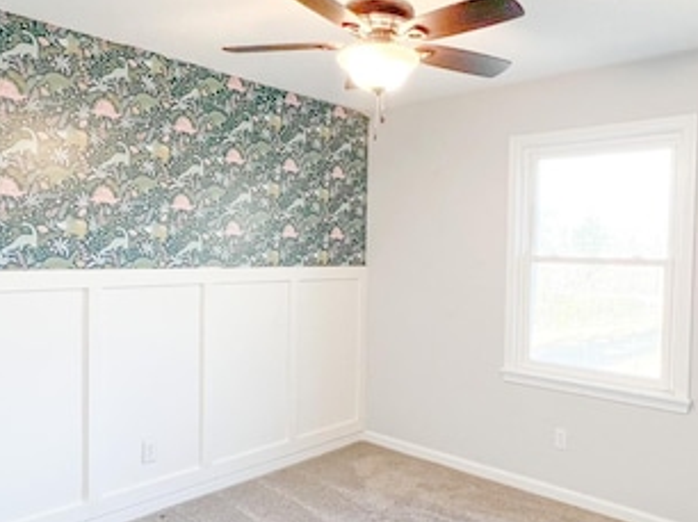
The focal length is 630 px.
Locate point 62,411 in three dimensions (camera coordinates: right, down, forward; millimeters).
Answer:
(-1388, 740, 3183)

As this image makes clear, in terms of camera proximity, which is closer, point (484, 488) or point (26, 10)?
point (26, 10)

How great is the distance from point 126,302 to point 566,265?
2.49 m

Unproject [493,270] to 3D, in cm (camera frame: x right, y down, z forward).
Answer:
(93, 6, 392)

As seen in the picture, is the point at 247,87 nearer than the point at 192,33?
No

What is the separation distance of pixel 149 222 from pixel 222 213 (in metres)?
0.47

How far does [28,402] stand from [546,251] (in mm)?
2885

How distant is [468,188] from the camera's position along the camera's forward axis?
13.2ft

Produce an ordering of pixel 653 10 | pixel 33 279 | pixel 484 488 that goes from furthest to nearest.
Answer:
pixel 484 488 → pixel 33 279 → pixel 653 10

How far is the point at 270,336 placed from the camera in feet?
13.4

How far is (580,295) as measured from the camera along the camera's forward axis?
3.59m

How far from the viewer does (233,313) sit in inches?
153

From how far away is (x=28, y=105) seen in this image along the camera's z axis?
9.99 feet

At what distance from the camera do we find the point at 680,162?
311 cm

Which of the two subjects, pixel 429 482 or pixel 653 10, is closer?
pixel 653 10

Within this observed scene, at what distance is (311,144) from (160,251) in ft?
4.32

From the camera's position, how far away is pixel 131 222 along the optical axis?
342 centimetres

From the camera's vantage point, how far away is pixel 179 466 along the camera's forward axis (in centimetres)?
362

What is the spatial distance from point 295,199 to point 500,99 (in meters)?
1.47

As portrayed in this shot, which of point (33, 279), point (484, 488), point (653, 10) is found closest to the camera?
point (653, 10)

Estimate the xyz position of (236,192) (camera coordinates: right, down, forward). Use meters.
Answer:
(-0.67, -0.41, 3.89)

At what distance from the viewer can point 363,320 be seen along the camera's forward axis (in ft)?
15.3

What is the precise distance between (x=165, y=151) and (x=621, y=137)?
98.5 inches
